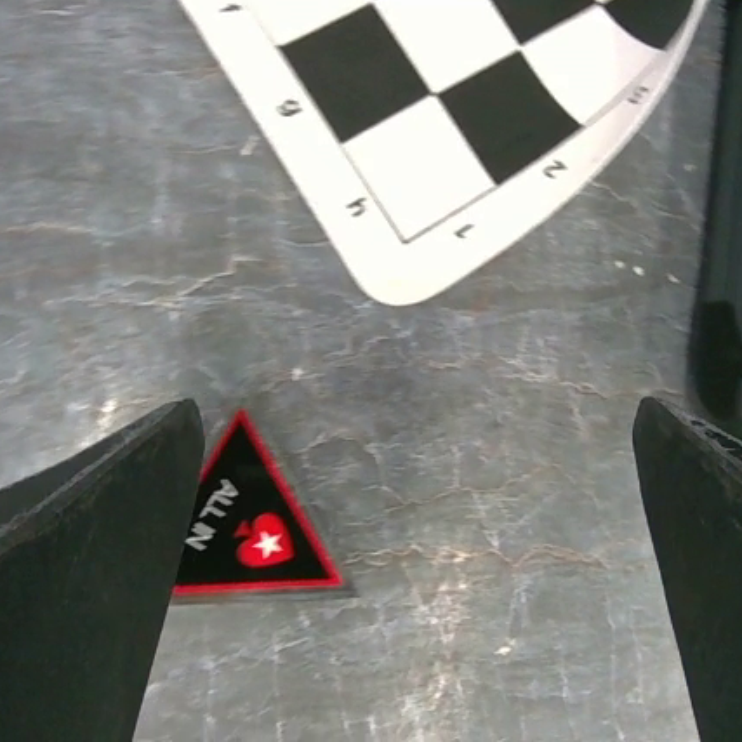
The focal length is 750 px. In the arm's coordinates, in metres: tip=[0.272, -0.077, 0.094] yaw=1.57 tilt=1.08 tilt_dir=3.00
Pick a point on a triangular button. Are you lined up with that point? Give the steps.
Triangular button: pixel (254, 546)
Where the gripper would land if lowered vertically: (351, 435)
Gap right in the image ~ -0.029 m
Gap up in the image ~ -0.031 m
Image right, in the arm's axes = (cos(yaw), sin(yaw)) = (cos(1.57), sin(1.57)) = (0.001, 1.000)
Image up, in the arm's axes = (-sin(yaw), cos(yaw)) = (-1.000, 0.001)
Move = gap right * image right + gap up * image up = -0.029 * (0.001, 1.000) + (-0.031) * (-1.000, 0.001) = (0.031, -0.029) m
New position = tip + move = (0.272, -0.077) + (0.031, -0.029) = (0.303, -0.106) m
Length of the move = sqrt(0.031**2 + (-0.029)**2) = 0.042 m
Lined up (within 0.02 m)? 0.042 >= 0.02, so no
